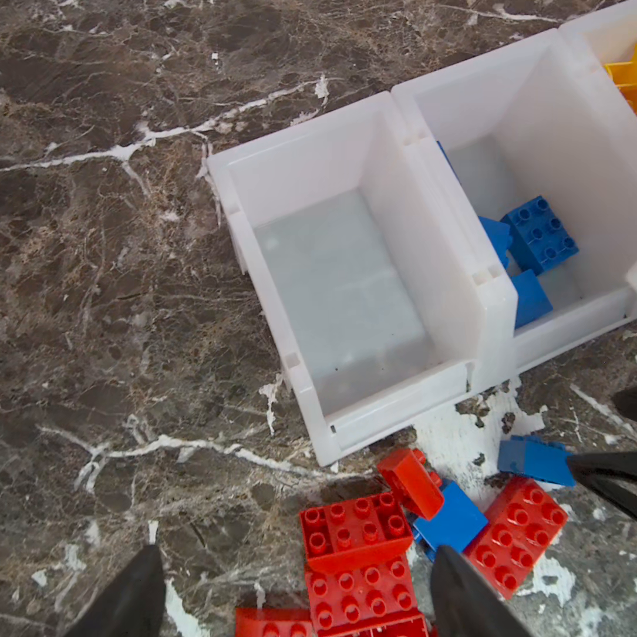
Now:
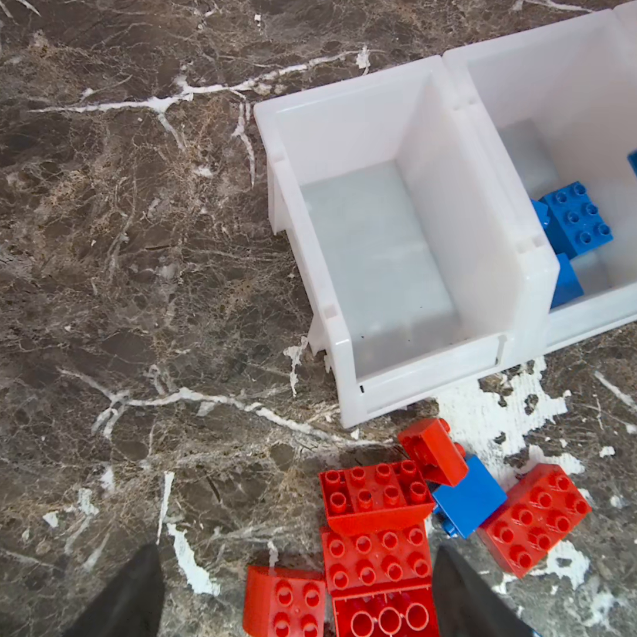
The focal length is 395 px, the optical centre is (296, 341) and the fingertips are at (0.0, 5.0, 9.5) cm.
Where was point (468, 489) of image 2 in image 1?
[446, 518]
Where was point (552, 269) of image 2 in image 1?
[510, 297]
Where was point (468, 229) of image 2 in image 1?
[429, 259]
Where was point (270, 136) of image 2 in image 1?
[224, 188]
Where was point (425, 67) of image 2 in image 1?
[374, 105]
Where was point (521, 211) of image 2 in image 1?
[475, 242]
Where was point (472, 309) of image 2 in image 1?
[441, 335]
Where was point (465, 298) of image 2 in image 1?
[435, 323]
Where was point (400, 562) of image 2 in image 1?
[384, 596]
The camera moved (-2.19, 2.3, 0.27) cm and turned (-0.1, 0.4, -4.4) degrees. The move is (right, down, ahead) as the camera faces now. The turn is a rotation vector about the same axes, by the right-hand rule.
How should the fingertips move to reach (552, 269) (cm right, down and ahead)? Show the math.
Match in image 1: (510, 297)
Lens distortion: small
Corrected for the turn = (510, 297) rotated by (0.1, -0.4, 4.4) degrees = (509, 313)
Shift in y = 313 - 269 = 44 px
Pixels from centre = 313 - 341 = -28 px
Depth = (focal length · move down - pixels from centre · move ahead) / shift = (395 · 2.3 - (-28) · 0.27) / 44 = (908.5 - (-7.56)) / 44 = 916.06 / 44 = 20.8 cm
Right of the camera ≈ 13.5 cm
Down from the camera ≈ -3.6 cm
Offset = (right, down, depth) - fingertips = (13.5, -3.6, 20.8) - (0.0, 5.0, 9.5) = (13.5, -8.6, 11.3) cm
Is that point where the fingertips would close? no
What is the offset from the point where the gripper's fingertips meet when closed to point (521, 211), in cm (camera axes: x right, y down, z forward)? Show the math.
Match in image 1: (475, 242)
Lens distortion: small
Corrected for the turn = (475, 242) rotated by (0.1, -0.4, 4.4) degrees = (479, 255)
Shift in y = 255 - 211 = 44 px
Pixels from centre = 255 - 341 = -86 px
Depth = (focal length · move down - pixels from centre · move ahead) / shift = (395 · 2.3 - (-86) · 0.27) / 44 = (908.5 - (-23.22)) / 44 = 931.72 / 44 = 21.2 cm
Right of the camera ≈ 12.1 cm
Down from the camera ≈ -6.6 cm
Offset = (right, down, depth) - fingertips = (12.1, -6.6, 21.2) - (0.0, 5.0, 9.5) = (12.1, -11.6, 11.7) cm
Is that point where the fingertips would close? no
